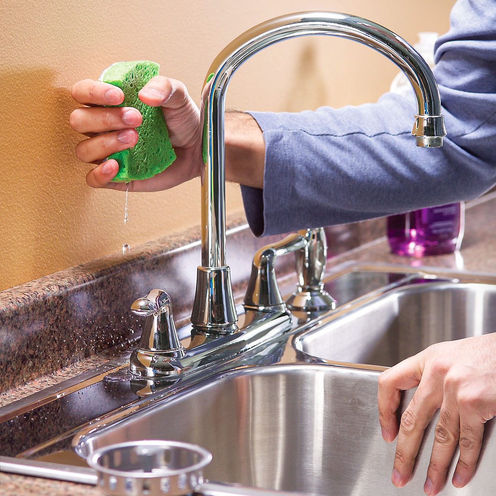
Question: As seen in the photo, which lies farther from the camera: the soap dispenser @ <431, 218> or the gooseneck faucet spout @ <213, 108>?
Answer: the soap dispenser

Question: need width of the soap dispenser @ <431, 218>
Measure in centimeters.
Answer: 8.5 centimeters

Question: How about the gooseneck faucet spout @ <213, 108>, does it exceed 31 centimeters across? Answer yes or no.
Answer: no

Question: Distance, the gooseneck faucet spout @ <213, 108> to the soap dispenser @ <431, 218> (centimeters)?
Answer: 47.7 centimeters

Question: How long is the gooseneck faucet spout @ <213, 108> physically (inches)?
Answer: 10.1 inches

